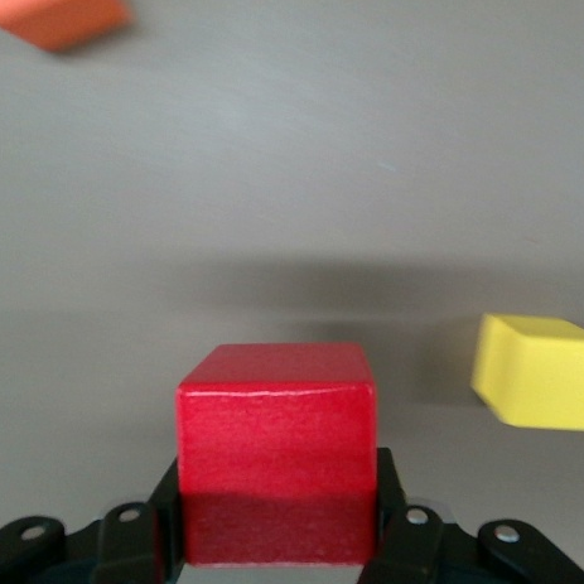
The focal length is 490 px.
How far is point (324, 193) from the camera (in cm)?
27.1
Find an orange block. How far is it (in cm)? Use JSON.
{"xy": [53, 13], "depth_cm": 21.2}
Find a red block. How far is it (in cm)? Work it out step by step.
Pixel: (278, 419)
Edges: (179, 454), (375, 454)
Size in the image = 375 - 179 = 196 px
Actual size ~ 5.0 cm
Depth = focal length * actual size / size in the image = 490 * 5.0 / 196 = 12.5 cm
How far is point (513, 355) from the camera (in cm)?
25.1
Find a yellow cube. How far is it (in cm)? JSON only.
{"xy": [544, 370], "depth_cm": 24.3}
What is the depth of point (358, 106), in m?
0.26
